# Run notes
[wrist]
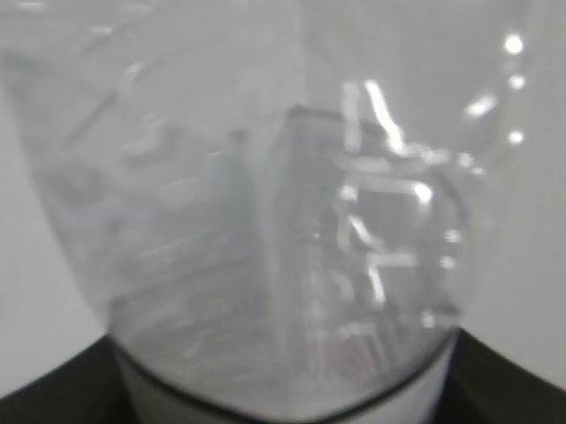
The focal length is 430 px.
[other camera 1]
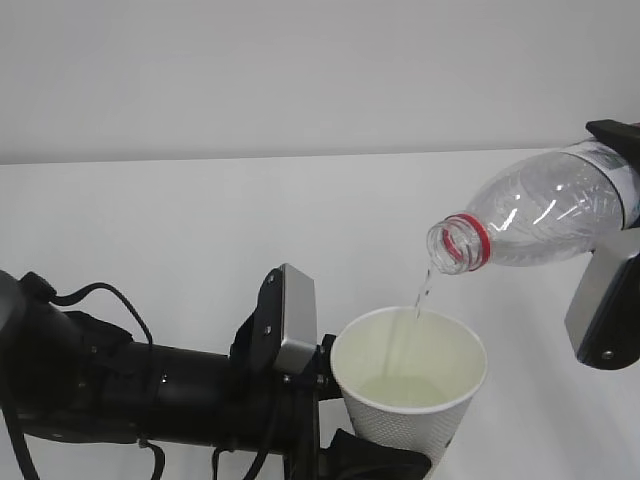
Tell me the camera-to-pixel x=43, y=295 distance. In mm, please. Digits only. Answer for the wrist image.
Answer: 310
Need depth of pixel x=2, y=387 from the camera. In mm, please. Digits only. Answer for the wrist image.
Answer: 298
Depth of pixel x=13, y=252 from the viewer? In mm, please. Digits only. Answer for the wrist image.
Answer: 318
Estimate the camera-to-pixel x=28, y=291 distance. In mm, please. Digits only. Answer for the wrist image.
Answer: 310
